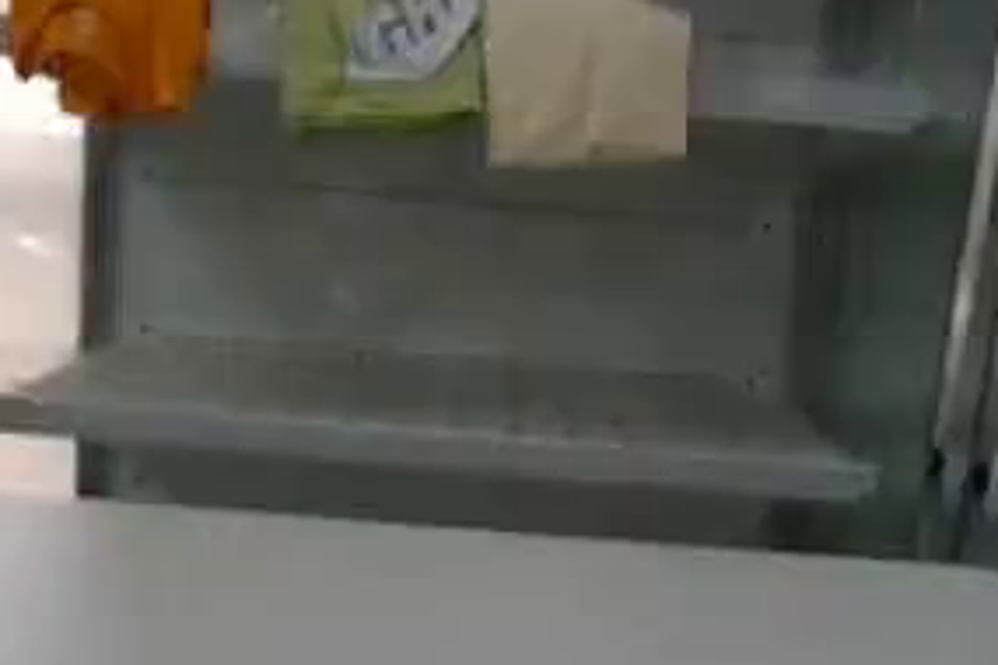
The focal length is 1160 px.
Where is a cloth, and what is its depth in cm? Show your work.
Position in the image: (106, 5)
Opposite edges: (8, 33), (208, 33)
Size in the image = 208 - 8 = 200 px
Physical size ≈ 18.9 cm
Depth = focal length * physical size / size in the image = 1160 * 18.9 / 200 = 109.6 cm
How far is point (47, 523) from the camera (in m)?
0.59
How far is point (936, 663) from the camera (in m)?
0.51
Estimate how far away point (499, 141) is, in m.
1.08
